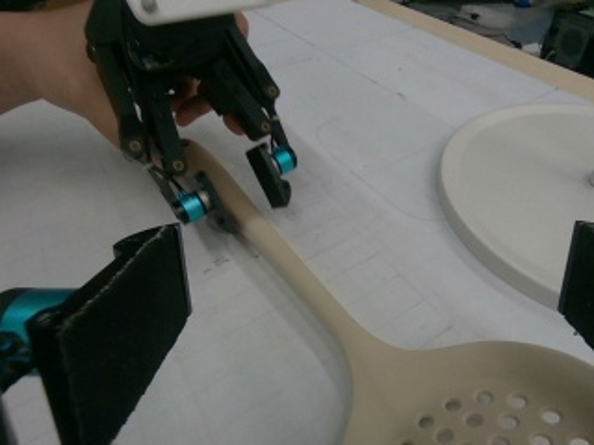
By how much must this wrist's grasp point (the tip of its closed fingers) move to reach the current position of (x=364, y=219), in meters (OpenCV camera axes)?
(0.025, -0.008, 0.143)

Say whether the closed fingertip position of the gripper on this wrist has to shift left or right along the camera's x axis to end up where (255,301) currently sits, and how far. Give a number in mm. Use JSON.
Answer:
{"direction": "left", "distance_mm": 40}

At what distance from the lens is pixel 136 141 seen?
0.215m

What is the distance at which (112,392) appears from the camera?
0.066 meters

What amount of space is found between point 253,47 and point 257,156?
28.7cm

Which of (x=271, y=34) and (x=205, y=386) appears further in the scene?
(x=271, y=34)

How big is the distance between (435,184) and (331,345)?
5.52 inches

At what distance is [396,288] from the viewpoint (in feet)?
0.703

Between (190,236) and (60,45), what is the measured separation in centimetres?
13.0

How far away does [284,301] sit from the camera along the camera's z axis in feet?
0.708

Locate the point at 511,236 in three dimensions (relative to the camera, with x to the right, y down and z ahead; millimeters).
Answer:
(120, 8, 216)

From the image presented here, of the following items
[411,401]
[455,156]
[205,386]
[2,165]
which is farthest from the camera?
[2,165]

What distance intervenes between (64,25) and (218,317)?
0.188 metres

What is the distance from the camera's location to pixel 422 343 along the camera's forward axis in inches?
7.48

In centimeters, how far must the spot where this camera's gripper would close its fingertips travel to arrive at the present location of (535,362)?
9.7

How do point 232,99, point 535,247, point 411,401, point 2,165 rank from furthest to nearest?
point 2,165 → point 232,99 → point 535,247 → point 411,401

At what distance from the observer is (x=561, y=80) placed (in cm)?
37.2

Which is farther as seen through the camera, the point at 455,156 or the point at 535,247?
the point at 455,156

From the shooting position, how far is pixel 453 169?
0.861 ft

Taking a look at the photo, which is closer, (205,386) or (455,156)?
(205,386)

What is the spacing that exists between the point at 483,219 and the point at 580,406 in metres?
0.117

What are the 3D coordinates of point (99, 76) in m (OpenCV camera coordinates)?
(-0.112, -0.083, 0.238)

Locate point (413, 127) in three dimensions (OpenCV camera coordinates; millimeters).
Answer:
(96, -79, 326)

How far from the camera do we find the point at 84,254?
0.837ft

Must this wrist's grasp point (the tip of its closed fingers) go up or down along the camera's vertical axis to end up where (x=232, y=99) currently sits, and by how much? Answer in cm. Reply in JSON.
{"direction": "up", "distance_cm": 7.8}

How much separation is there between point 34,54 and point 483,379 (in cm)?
29.1

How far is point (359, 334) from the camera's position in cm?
18.9
